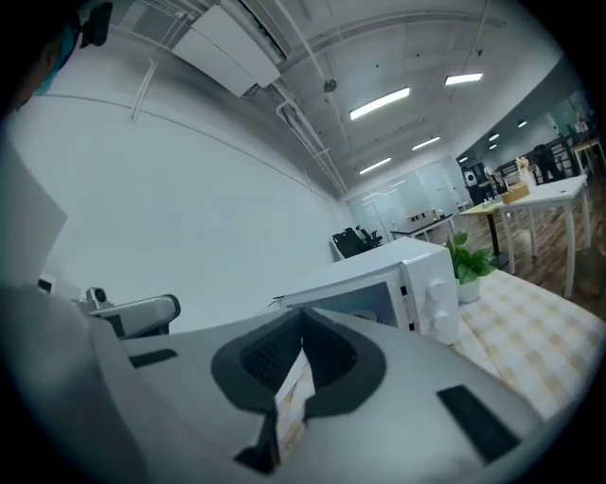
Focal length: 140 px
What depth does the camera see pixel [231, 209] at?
789 millimeters
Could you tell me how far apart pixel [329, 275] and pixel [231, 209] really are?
693 millimeters
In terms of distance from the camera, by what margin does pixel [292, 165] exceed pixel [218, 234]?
1527 millimeters
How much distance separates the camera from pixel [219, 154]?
834 millimeters
